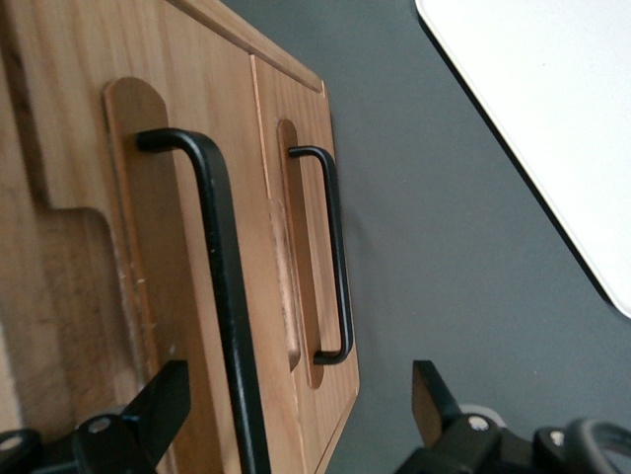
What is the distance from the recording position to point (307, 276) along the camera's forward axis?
0.302 m

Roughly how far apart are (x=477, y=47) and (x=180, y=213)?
32.1 cm

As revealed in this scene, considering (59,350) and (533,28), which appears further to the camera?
(533,28)

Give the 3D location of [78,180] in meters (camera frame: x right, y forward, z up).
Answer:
(-0.076, 0.119, 0.018)

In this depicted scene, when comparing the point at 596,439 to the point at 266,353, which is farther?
the point at 266,353

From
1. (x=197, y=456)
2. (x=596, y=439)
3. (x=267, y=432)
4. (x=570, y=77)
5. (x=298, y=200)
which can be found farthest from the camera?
(x=570, y=77)

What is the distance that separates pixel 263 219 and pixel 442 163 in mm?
218

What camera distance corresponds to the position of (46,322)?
10.7cm

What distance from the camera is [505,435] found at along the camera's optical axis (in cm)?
9.3

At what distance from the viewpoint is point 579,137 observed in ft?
1.089

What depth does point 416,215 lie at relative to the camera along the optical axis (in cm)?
39.3

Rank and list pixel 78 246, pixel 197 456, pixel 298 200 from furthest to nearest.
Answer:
pixel 298 200
pixel 197 456
pixel 78 246

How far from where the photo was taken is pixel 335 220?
0.294m

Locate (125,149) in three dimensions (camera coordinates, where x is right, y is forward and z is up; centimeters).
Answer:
(-7.0, 13.6, 3.2)

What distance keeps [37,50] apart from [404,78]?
1.079 ft

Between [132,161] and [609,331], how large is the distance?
16.35 inches

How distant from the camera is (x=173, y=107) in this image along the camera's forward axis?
0.163 metres

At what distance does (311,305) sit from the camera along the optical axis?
0.308 m

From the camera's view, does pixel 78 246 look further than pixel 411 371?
No

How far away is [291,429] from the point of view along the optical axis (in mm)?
264

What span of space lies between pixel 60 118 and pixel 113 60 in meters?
0.034

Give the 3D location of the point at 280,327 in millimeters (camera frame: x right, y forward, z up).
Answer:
(-26, 249, -59)

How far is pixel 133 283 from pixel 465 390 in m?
0.379
